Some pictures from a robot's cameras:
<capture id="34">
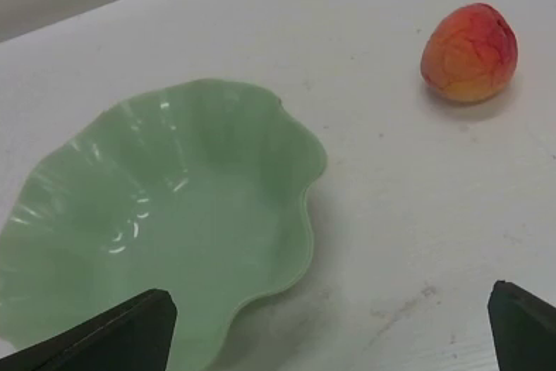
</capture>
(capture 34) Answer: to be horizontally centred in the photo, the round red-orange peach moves left.
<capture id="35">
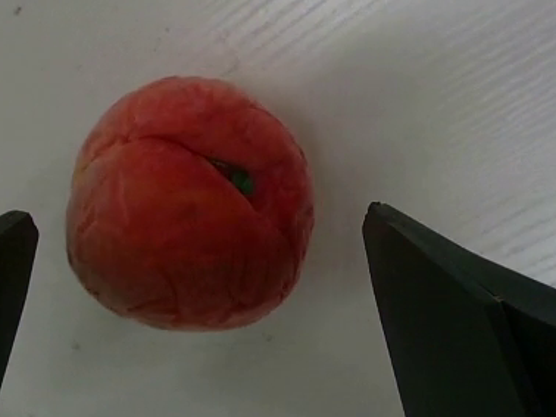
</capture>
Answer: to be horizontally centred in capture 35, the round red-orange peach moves right.
